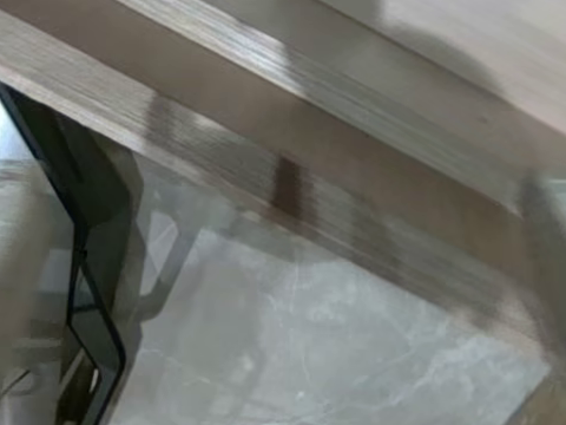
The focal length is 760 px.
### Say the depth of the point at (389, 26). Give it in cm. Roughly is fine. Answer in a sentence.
The z-distance from the camera to the point at (389, 26) is 43 centimetres.

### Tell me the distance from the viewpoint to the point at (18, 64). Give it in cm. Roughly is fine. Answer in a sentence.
The point at (18, 64) sits 28 centimetres from the camera.

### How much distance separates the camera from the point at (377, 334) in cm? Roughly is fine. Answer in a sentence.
The depth of the point at (377, 334) is 78 centimetres.

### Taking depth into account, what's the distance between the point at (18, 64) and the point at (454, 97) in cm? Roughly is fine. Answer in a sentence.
The Euclidean distance from the point at (18, 64) to the point at (454, 97) measures 23 centimetres.

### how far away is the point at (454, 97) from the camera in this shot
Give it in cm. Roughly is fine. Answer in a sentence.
Seen from the camera, the point at (454, 97) lies at a depth of 41 centimetres.

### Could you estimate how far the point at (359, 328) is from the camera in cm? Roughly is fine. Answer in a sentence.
In this image, the depth of the point at (359, 328) is roughly 78 centimetres.

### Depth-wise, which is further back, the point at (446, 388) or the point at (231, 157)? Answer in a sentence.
Of the point at (446, 388) and the point at (231, 157), the more remote from the camera is the point at (446, 388).

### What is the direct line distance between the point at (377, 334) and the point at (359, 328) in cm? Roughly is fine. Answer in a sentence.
The straight-line distance between the point at (377, 334) and the point at (359, 328) is 2 centimetres.

